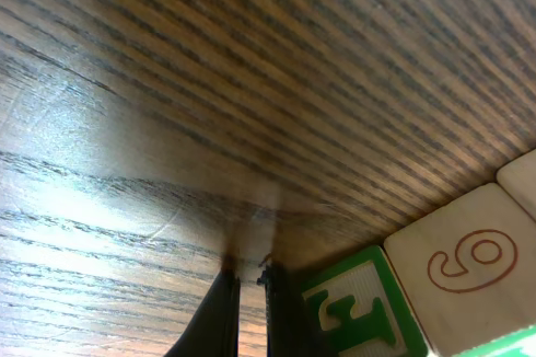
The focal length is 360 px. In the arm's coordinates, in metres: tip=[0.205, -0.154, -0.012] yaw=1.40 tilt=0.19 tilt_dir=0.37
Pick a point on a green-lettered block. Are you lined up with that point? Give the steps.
Green-lettered block: at (358, 308)
Where the gripper would land: (245, 281)
Gap right in the image ≈ 0.025 m
Gap up in the image ≈ 0.006 m, ignoring height (the point only appears below the landing spot because of the viewpoint)
Image right, in the arm's axes = (cos(yaw), sin(yaw)) = (cos(1.40), sin(1.40)) = (0.170, 0.985)
Image up, in the arm's axes = (-sin(yaw), cos(yaw)) = (-0.985, 0.170)
Move = gap right * image right + gap up * image up = 0.025 * (0.170, 0.985) + 0.006 * (-0.985, 0.170) = (-0.002, 0.026) m
Target = tip + move = (0.205, -0.154) + (-0.002, 0.026) = (0.203, -0.128) m
Length of the move = sqrt((-0.002)^2 + 0.026^2) = 0.026 m
Lined up (within 0.02 m)? 0.026 >= 0.02, so no
